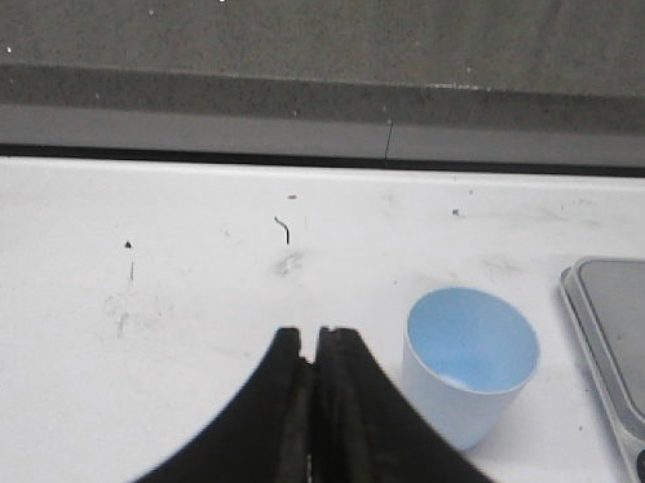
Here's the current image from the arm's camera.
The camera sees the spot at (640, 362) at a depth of 41.2 centimetres.
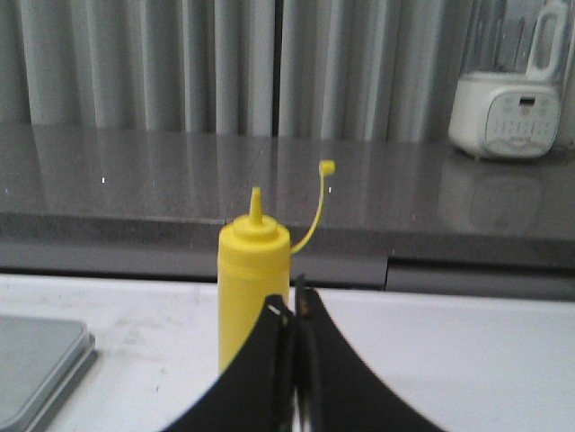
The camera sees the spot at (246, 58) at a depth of 114.3 centimetres.
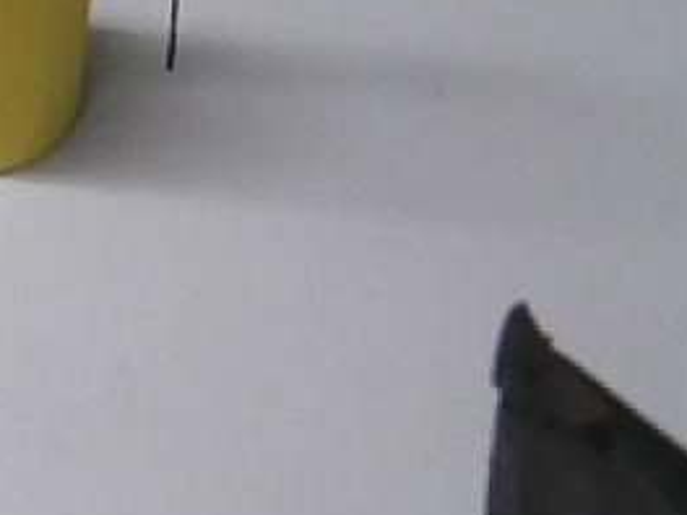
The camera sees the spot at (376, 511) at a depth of 36.9 centimetres.
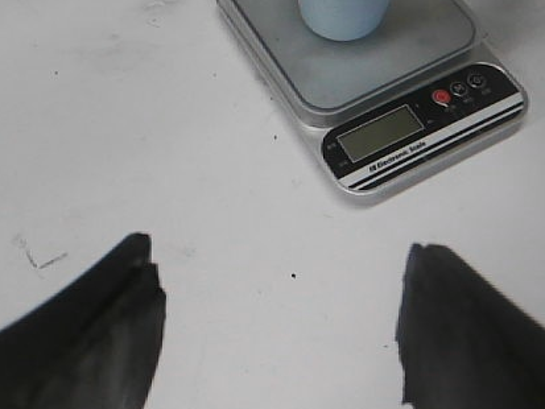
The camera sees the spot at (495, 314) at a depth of 9.2 centimetres.
